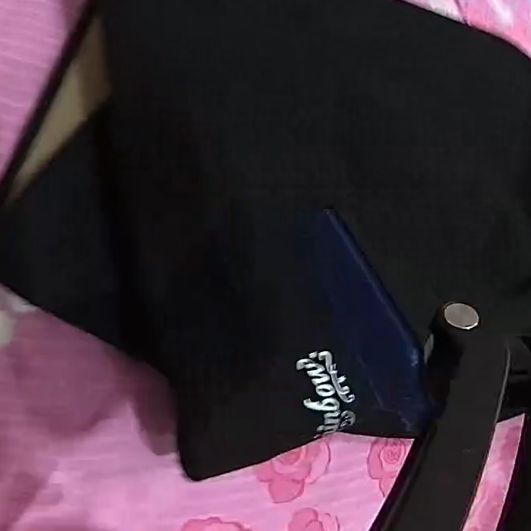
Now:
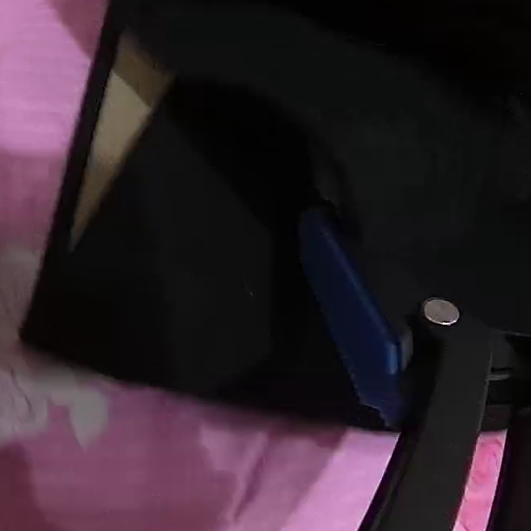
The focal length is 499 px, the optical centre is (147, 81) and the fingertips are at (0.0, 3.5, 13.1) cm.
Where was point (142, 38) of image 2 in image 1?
[106, 46]
